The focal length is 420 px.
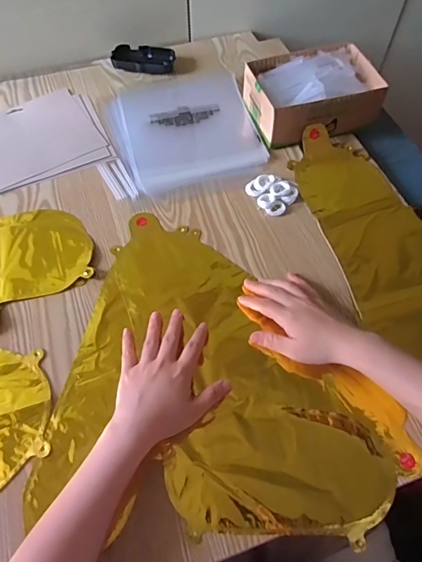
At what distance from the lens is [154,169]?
640 mm

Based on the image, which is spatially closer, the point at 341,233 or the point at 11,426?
the point at 11,426

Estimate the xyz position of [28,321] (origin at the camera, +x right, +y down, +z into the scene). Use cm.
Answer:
(-22.4, 4.9, 51.1)

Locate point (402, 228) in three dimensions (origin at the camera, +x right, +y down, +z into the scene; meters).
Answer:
(0.261, -0.071, 0.577)

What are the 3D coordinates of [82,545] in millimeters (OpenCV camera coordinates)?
(-109, 224, 351)

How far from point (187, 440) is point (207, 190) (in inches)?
13.95

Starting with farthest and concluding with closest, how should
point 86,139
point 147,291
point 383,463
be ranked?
point 86,139 > point 147,291 > point 383,463

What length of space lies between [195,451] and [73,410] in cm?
14.2

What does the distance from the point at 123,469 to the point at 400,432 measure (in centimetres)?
28.9

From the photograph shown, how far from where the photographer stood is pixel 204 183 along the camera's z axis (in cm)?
62.9

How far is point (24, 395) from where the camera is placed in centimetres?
46.2

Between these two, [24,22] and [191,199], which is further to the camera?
[24,22]

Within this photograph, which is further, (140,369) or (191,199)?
(191,199)

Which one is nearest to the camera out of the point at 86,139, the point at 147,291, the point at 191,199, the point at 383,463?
the point at 383,463

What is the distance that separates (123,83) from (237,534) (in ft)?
2.348

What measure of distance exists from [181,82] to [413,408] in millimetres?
631

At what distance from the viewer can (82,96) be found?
72.9 centimetres

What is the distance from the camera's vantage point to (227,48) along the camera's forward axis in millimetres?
816

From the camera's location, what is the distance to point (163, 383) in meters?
0.431

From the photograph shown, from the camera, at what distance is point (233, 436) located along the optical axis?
43.8cm

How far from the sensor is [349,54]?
2.228ft

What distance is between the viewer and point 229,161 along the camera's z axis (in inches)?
25.66

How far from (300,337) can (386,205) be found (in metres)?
0.265
